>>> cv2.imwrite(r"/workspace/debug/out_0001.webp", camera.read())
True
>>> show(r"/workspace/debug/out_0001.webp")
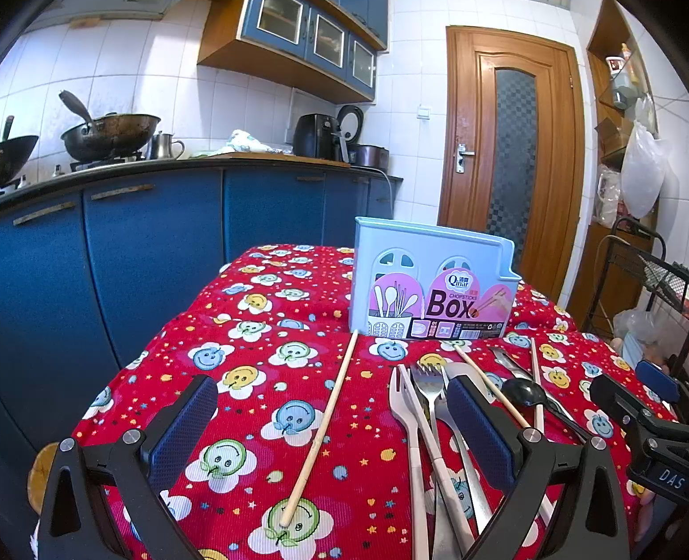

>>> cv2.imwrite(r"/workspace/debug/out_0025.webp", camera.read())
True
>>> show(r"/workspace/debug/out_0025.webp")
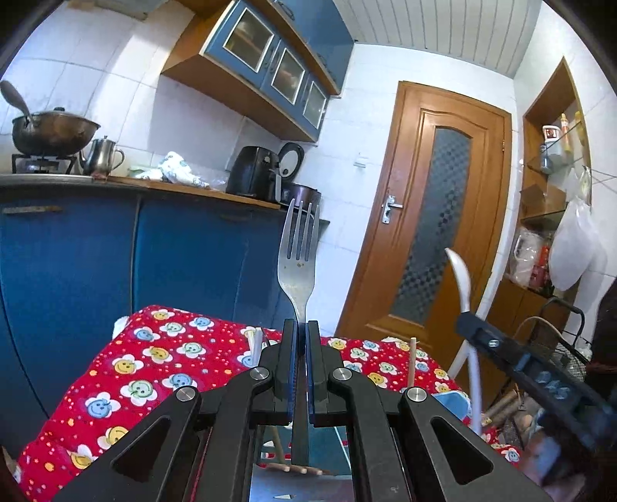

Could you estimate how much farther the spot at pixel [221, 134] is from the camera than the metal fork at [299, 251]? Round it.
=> 101 centimeters.
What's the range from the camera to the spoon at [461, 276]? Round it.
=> 16 centimeters.
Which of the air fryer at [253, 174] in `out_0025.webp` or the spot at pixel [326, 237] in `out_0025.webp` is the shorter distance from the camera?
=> The air fryer at [253, 174] in `out_0025.webp`.
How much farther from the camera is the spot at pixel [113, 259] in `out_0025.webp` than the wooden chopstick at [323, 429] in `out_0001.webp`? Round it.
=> 28 centimeters.
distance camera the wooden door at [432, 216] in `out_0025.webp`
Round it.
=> 129 centimeters.
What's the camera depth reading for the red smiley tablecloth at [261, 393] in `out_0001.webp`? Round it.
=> 18 centimeters.
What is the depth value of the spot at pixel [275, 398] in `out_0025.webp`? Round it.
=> 7 centimeters.
